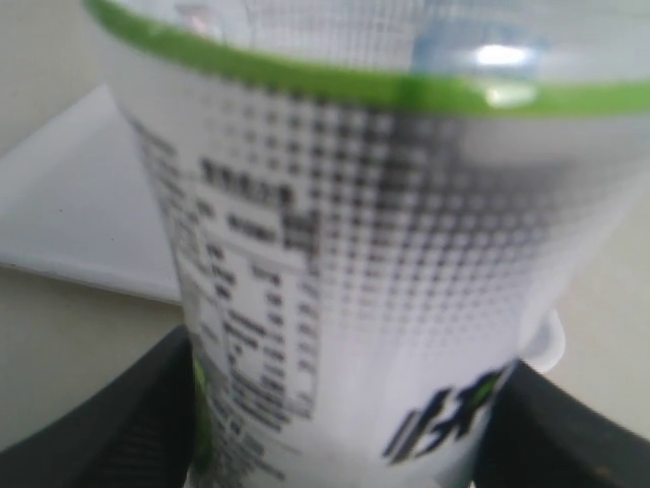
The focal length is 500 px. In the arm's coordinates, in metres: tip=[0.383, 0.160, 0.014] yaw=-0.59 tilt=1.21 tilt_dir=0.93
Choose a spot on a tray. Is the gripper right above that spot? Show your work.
Tray: at (71, 202)
Spot straight below the gripper: (293, 476)
Gap right in the image ≈ -0.113 m
Gap up in the image ≈ 0.120 m
Image right, in the arm's axes = (cos(yaw), sin(yaw)) = (cos(-0.59), sin(-0.59)) = (0.831, -0.556)
Image up, in the arm's axes = (-sin(yaw), cos(yaw)) = (0.556, 0.831)
Move = gap right · image right + gap up · image up = -0.113 · (0.831, -0.556) + 0.120 · (0.556, 0.831) = (-0.027, 0.163) m
New position = tip + move = (0.383, 0.160) + (-0.027, 0.163) = (0.356, 0.323) m
Distance to move = √((-0.027)² + 0.163²) = 0.165 m
Lined up (within 0.02 m)? 0.165 ≥ 0.02, so no
